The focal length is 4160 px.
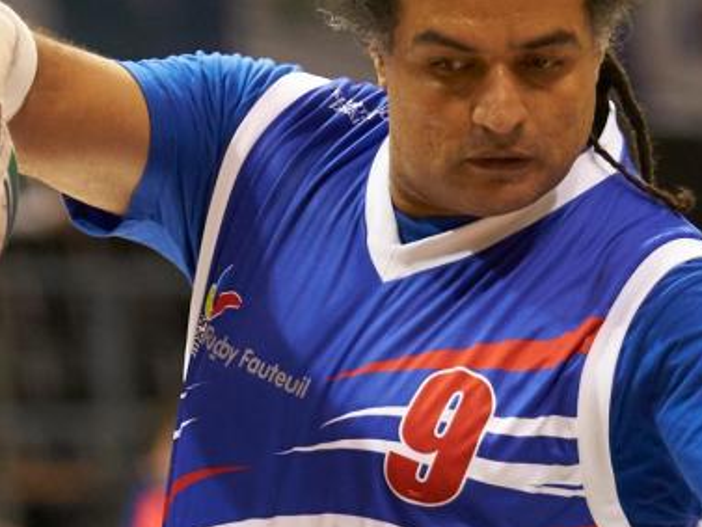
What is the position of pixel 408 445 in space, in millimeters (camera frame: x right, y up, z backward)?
(64, -201, -4590)

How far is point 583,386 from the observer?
445cm

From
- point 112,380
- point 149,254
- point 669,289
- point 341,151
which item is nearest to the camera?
point 669,289

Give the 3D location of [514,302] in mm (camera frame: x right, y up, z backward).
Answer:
(183, -44, -4656)

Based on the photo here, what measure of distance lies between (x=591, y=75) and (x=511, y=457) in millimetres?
438

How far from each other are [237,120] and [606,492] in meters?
0.99

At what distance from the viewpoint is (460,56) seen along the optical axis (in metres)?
4.52

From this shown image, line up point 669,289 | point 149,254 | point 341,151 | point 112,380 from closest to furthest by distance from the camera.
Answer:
point 669,289 → point 341,151 → point 112,380 → point 149,254

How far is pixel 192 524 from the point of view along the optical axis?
5.02 meters

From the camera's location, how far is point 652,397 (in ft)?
14.4

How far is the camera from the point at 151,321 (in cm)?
1861

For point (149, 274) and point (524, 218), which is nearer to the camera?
point (524, 218)

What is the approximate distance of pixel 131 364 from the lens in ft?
59.5

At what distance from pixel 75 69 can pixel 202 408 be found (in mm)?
443

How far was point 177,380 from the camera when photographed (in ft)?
60.5

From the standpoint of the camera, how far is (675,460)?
426cm

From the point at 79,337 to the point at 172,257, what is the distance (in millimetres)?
12615

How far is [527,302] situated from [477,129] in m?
0.23

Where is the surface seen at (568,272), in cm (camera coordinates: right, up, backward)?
(24, -1, -462)

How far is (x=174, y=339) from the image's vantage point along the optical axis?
736 inches

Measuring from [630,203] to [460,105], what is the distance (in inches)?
11.5

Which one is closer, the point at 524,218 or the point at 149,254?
the point at 524,218

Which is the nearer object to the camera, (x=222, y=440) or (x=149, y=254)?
(x=222, y=440)
